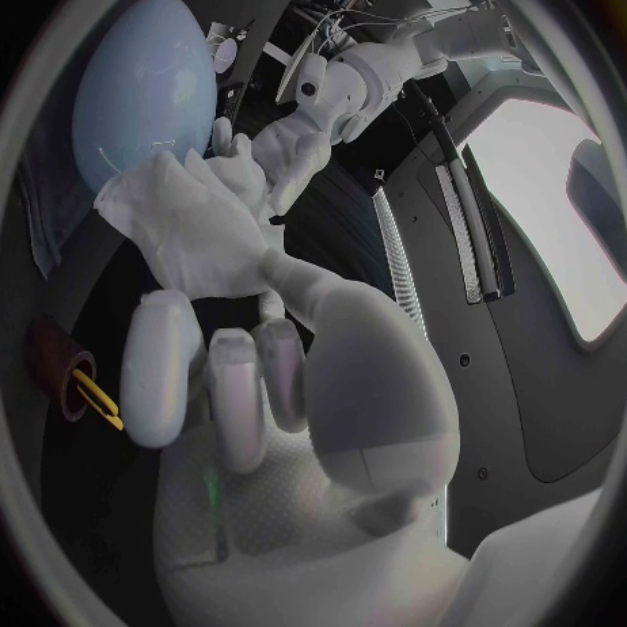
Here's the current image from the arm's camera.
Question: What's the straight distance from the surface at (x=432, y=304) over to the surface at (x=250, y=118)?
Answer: roughly 229 centimetres

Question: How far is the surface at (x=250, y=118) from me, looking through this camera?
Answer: roughly 133 centimetres

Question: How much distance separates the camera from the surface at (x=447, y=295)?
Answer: roughly 136 centimetres

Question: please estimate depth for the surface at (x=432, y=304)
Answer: roughly 150 centimetres

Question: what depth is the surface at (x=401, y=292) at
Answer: roughly 188 centimetres

